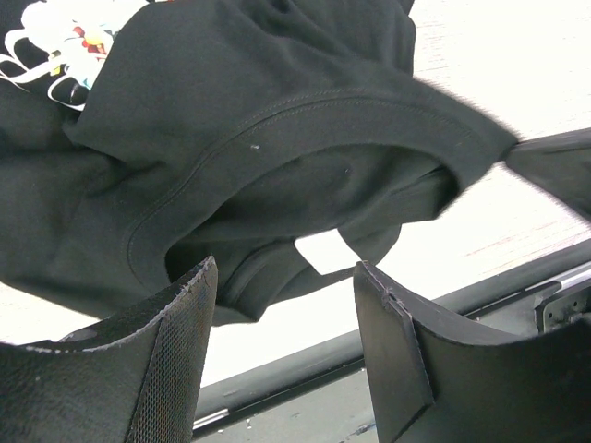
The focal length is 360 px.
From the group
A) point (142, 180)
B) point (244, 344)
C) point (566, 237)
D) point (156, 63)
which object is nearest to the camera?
point (156, 63)

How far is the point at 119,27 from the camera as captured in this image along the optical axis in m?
0.168

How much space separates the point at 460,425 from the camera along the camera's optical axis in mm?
65

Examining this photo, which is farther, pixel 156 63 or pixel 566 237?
pixel 566 237

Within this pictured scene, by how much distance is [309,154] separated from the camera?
17.6cm

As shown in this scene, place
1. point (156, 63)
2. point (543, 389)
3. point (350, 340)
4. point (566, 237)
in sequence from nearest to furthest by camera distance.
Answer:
1. point (543, 389)
2. point (156, 63)
3. point (350, 340)
4. point (566, 237)

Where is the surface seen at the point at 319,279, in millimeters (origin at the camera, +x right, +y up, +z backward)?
(15, -35, -227)

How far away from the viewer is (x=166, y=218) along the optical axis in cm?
18.4

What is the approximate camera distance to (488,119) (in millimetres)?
177

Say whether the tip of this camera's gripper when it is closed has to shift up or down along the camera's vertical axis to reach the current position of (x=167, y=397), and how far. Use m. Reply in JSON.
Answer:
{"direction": "down", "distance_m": 0.024}

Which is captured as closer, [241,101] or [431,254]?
[241,101]

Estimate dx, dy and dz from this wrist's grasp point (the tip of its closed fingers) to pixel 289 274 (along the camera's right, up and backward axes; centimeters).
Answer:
(-0.1, -1.3, -7.5)

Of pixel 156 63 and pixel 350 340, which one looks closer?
pixel 156 63

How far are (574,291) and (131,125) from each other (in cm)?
46.3

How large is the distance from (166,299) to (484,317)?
35.4cm

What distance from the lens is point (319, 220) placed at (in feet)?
0.620

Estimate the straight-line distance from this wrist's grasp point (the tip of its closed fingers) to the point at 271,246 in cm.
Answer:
6.7

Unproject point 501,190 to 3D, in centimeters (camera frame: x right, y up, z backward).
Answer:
(19.9, 3.2, -34.8)

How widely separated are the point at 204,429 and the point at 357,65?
0.905ft

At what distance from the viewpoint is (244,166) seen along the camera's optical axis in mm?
173

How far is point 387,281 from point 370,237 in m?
0.097

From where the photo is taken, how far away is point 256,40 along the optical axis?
6.54 inches

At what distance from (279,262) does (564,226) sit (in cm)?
34.4

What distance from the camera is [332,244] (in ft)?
0.660

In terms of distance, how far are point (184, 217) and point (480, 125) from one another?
0.154m

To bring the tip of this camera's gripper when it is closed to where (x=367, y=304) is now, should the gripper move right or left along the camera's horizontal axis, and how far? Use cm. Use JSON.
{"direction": "right", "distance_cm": 2.8}

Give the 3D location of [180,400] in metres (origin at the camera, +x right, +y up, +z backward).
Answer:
(-0.032, -0.048, -0.098)
